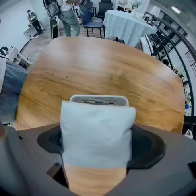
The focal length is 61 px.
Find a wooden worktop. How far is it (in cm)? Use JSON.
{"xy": [103, 64], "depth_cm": 22.5}
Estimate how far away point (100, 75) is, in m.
0.215
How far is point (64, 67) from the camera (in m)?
0.224
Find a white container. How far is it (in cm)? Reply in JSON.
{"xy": [98, 99], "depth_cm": 12.0}
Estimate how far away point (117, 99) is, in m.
0.124
